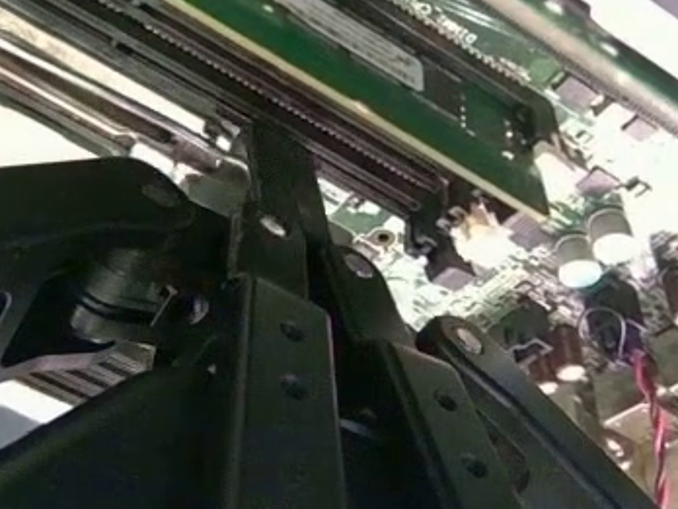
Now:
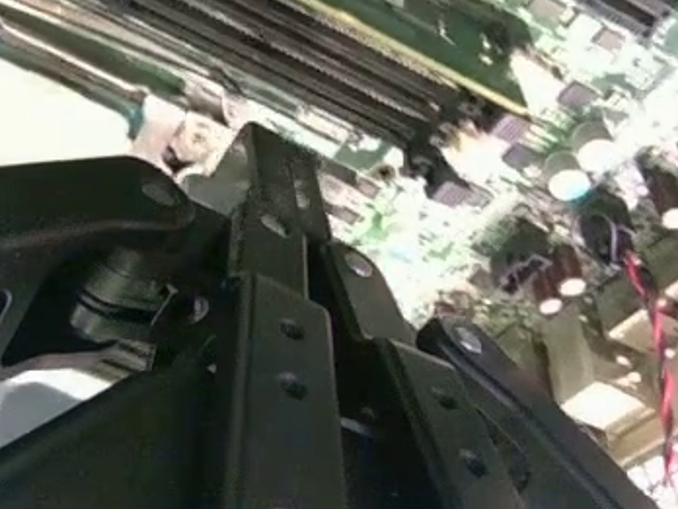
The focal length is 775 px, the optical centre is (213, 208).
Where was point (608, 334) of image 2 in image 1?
[603, 420]
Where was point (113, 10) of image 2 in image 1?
[104, 51]
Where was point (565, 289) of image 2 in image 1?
[564, 375]
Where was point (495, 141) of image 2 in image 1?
[507, 231]
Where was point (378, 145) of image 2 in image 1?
[379, 211]
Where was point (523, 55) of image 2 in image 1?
[547, 144]
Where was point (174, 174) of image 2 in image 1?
hidden
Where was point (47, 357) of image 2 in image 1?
on the gripper
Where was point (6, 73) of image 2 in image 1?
out of view
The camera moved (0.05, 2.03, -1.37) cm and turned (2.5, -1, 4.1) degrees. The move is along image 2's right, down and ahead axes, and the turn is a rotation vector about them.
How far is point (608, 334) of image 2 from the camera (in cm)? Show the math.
Match in image 1: (603, 420)
Lens distortion: small
Without the rotation = (603, 420) rotated by (-2.5, 1, -4.1) degrees = (641, 429)
Parallax in y = 429 - 334 = 95 px
Pixels from centre = 429 - 208 = 221 px
Depth = (focal length * move down - pixels from centre * move ahead) / parallax = (775 * 2.03 - 221 * (-1.37)) / 95 = (1573.25 - (-302.77)) / 95 = 1876.02 / 95 = 19.7 cm
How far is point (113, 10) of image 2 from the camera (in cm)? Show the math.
Match in image 1: (104, 51)
Lens distortion: small
Without the rotation = (104, 51) rotated by (-2.5, 1, -4.1) degrees = (109, 94)
Parallax in y = 94 - 10 = 84 px
Pixels from centre = 94 - 208 = -114 px
Depth = (focal length * move down - pixels from centre * move ahead) / parallax = (775 * 2.03 - (-114) * (-1.37)) / 84 = (1573.25 - 156.18) / 84 = 1417.07 / 84 = 16.9 cm
